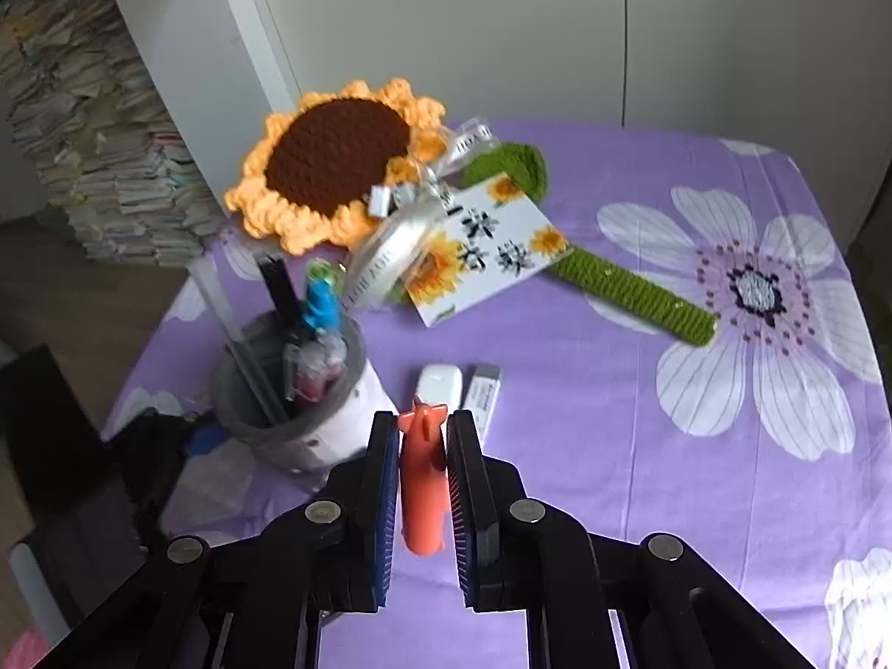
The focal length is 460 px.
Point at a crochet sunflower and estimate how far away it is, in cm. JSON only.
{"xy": [336, 164], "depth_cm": 33.8}
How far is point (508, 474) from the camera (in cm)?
9.5
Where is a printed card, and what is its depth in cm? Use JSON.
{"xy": [484, 253], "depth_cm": 29.6}
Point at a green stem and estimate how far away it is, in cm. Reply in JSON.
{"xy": [631, 289], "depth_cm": 26.4}
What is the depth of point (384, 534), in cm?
7.9
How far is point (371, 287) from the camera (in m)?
0.288
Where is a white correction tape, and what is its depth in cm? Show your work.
Position in the image: (441, 385)
Edges: (417, 380), (461, 391)
Span in pixels = √((461 − 417)² + (391 − 380)²) = 45 px
Real span ≈ 2.6 cm
Distance = focal length × real span ÷ span in pixels = 460 × 2.6 ÷ 45 = 26.6 cm
